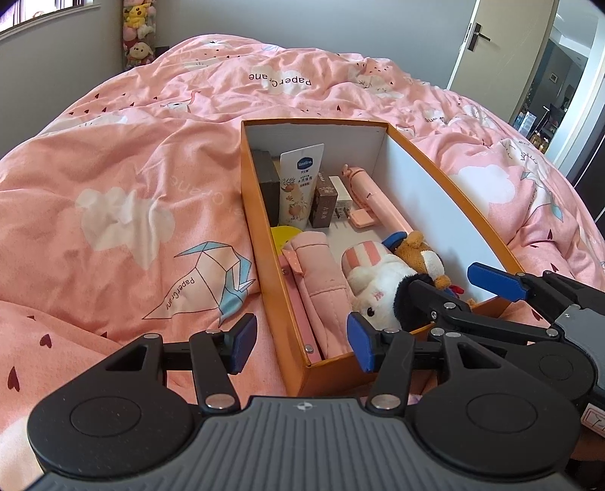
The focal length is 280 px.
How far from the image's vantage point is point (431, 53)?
1.633 m

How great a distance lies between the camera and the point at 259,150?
0.350 m

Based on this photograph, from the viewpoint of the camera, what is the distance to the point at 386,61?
0.968m

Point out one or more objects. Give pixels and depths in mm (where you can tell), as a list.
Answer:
- white plush [378,279]: 224 mm
- brown dog plush [420,253]: 268 mm
- pink printed duvet [125,211]: 287 mm
- orange box [257,226]
- pink selfie stick [374,196]: 379 mm
- lotion tube [298,185]: 318 mm

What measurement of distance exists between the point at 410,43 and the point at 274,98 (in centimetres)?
181.4

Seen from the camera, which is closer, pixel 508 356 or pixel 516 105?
pixel 508 356

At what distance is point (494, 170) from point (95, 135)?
60.3cm

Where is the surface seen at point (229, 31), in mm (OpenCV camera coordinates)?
(-561, -1679, 1594)

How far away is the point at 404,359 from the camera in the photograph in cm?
7.9

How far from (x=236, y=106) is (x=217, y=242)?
36.3cm

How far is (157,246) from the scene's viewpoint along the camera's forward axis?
0.949 feet

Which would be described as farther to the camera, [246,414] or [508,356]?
[508,356]

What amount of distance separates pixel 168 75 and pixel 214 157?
50.7cm

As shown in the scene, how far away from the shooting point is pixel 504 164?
366 millimetres

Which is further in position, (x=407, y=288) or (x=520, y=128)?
(x=520, y=128)

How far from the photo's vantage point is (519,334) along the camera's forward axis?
105 mm

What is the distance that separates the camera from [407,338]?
0.093 m

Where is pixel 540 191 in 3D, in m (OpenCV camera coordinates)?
(0.362, -0.094, 0.311)
